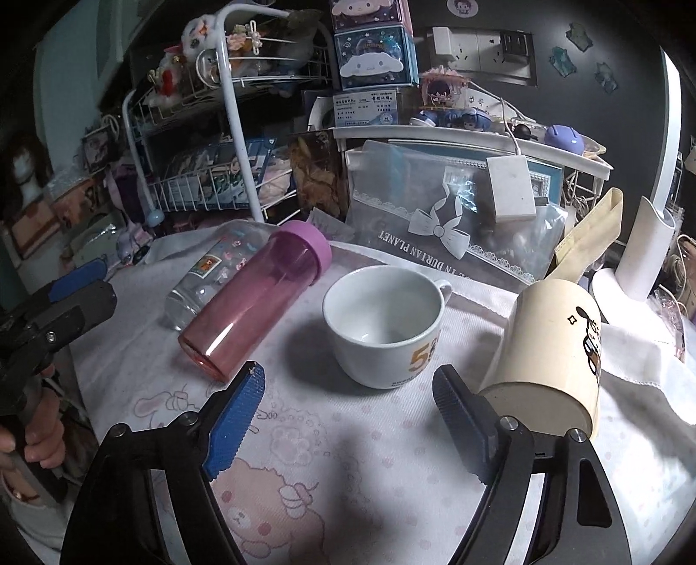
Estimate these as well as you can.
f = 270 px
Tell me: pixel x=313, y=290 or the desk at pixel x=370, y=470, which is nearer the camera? desk at pixel x=370, y=470
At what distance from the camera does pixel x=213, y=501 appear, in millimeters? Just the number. 45
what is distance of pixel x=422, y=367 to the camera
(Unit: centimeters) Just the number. 16.9
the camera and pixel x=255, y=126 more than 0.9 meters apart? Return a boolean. False
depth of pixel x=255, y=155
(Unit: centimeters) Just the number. 33.5
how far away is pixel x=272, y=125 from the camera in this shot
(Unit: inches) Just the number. 19.2
